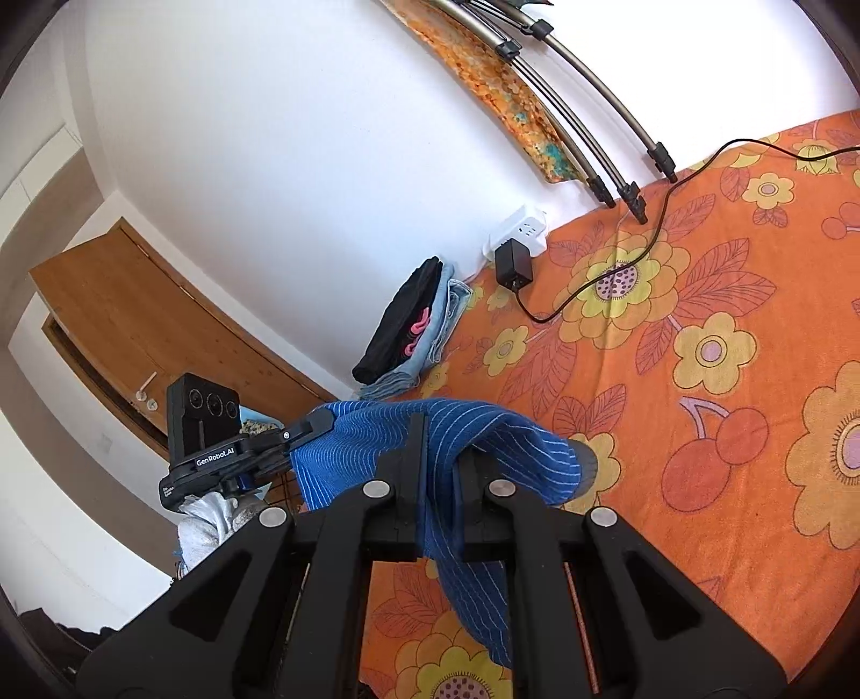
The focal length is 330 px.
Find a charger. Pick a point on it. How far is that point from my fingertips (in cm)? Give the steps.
Where the fingertips would meet: at (434, 430), depth ≈ 12.9 cm
Charger: at (515, 272), depth ≈ 43.1 cm
Ahead = object depth - fingertip depth = 43.1 - 12.9 = 30.2 cm
Right of the fingertips ≈ 11.1 cm
Down from the fingertips ≈ -12.5 cm
Straight-line distance = sqrt(ahead^2 + right^2 + down^2) = sqrt(30.2^2 + 11.1^2 + (-12.5)^2) = 34.5 cm
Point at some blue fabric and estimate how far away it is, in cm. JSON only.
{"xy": [536, 459], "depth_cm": 11.5}
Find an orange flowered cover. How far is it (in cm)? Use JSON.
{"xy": [706, 372], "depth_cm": 17.0}
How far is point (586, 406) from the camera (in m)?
0.246
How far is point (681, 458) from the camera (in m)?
0.152
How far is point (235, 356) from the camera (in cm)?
156.2
